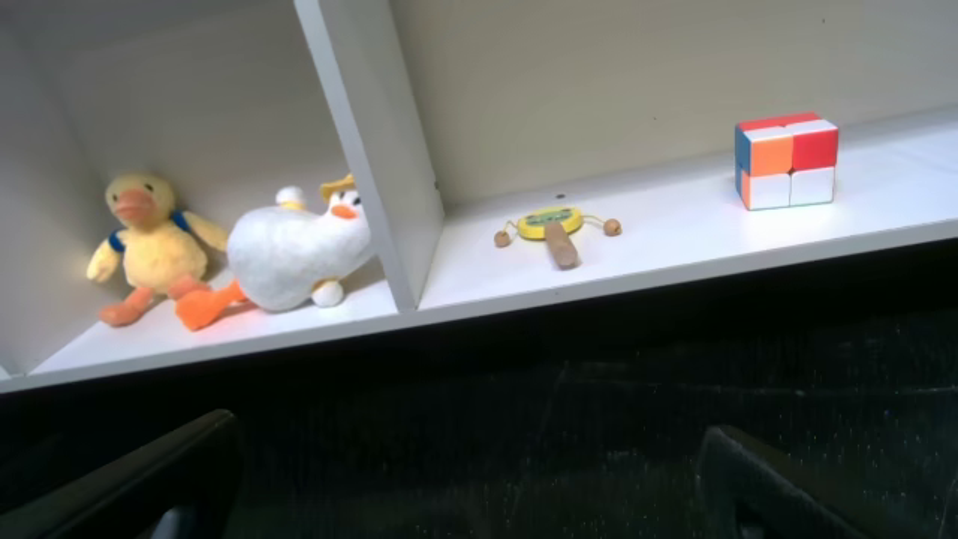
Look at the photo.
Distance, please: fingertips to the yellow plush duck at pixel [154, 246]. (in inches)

16.7

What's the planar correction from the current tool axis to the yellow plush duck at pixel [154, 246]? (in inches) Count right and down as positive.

-11.1, 4.1

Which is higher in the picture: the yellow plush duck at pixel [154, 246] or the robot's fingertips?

the yellow plush duck at pixel [154, 246]

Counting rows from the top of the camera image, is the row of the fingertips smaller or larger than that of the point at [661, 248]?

larger

